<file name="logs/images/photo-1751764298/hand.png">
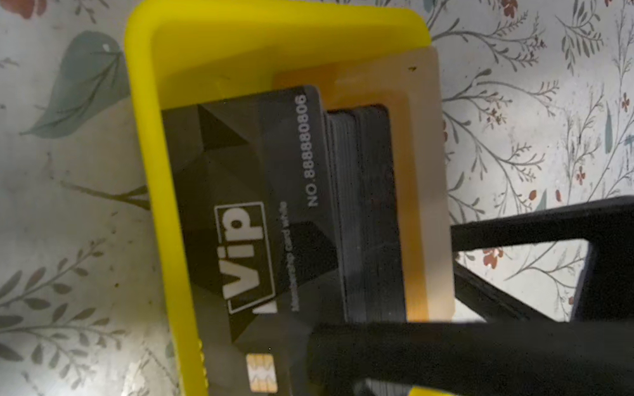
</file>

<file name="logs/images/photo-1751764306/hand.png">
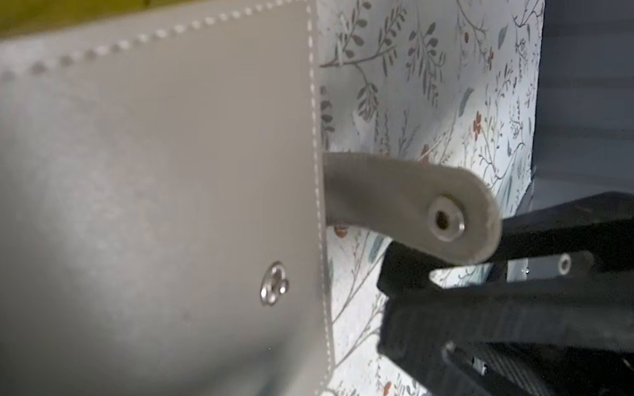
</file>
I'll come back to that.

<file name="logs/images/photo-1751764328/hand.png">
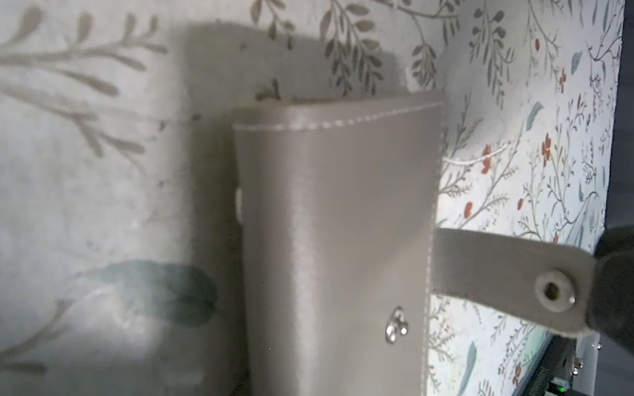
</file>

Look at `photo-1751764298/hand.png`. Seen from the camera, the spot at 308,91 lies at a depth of 10.8cm.
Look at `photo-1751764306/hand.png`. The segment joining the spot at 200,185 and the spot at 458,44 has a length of 20.9cm.
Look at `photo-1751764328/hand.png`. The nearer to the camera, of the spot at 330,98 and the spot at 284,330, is the spot at 284,330.
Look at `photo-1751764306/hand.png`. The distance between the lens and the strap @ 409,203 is 10.2cm.
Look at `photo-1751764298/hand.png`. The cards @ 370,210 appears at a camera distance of 12.3cm.
